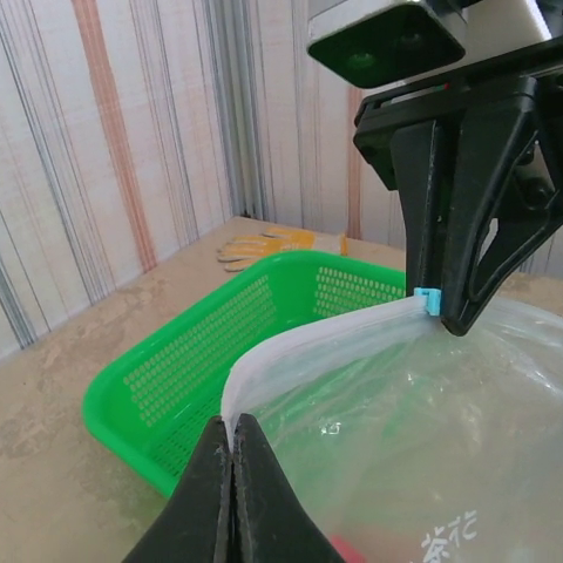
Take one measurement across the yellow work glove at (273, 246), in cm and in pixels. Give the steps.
True span ~ 23.1 cm
Edges: (219, 254), (344, 236)
Apparent span = sqrt((344 - 219)**2 + (254 - 236)**2) = 126 px
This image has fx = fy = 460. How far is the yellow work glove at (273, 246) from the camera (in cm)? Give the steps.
Distance = focal length * true span / apparent span = 460 * 23.1 / 126 = 84.3 cm
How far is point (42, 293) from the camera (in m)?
0.727
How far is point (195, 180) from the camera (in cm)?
93.0
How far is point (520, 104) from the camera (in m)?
0.154
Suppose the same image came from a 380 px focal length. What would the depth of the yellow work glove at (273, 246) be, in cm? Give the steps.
Distance = focal length * true span / apparent span = 380 * 23.1 / 126 = 69.7 cm
